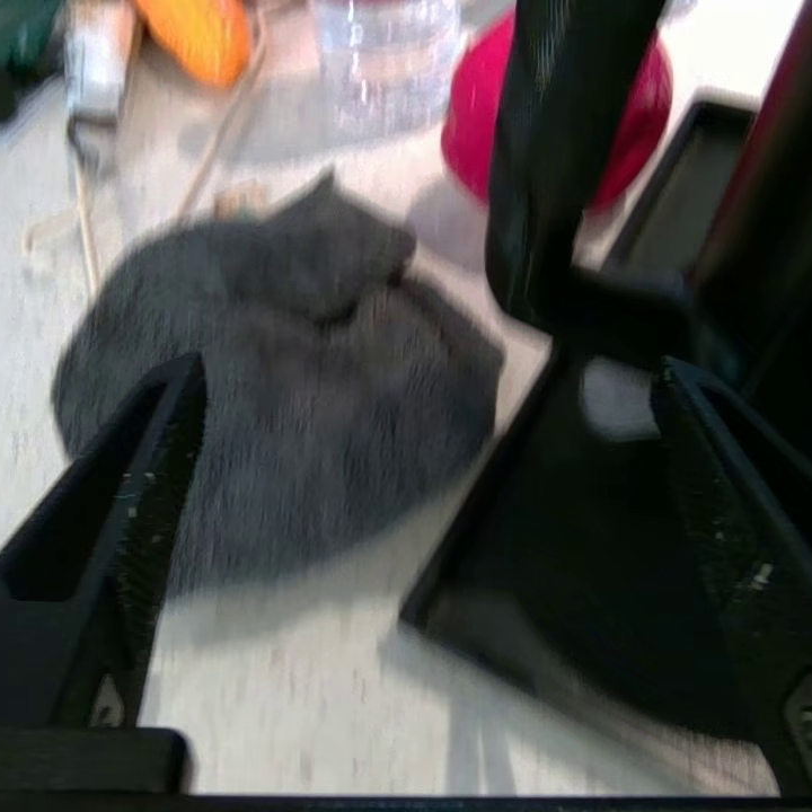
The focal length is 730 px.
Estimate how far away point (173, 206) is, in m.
0.318
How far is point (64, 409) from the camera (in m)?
0.195
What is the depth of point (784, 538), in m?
0.088
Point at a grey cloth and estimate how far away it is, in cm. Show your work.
Location: (351, 368)
Opposite edges: (165, 235), (376, 529)
Apparent size = √((376 − 165)² + (529 − 235)²) = 362 px
True size ≈ 10.3 cm
Depth = focal length × true size ÷ apparent size = 730 × 10.3 ÷ 362 = 20.8 cm
